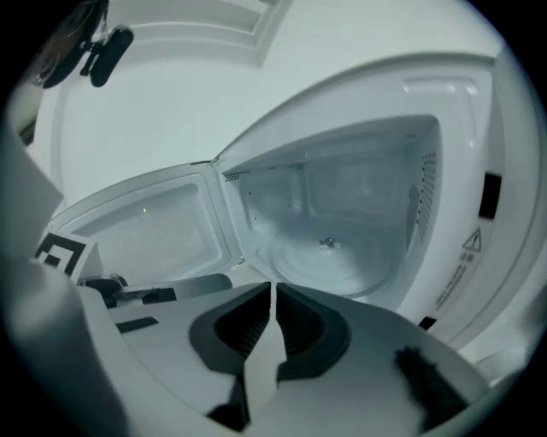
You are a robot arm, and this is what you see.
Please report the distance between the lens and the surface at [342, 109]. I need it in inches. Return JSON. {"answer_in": 2.3}
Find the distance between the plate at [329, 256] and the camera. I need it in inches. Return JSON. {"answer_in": 8.9}
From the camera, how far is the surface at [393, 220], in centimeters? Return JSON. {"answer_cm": 24.6}
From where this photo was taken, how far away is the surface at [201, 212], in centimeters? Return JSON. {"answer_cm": 22.4}
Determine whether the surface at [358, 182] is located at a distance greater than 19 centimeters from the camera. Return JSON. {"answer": true}
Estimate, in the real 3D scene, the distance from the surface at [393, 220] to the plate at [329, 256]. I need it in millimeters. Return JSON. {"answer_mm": 195}
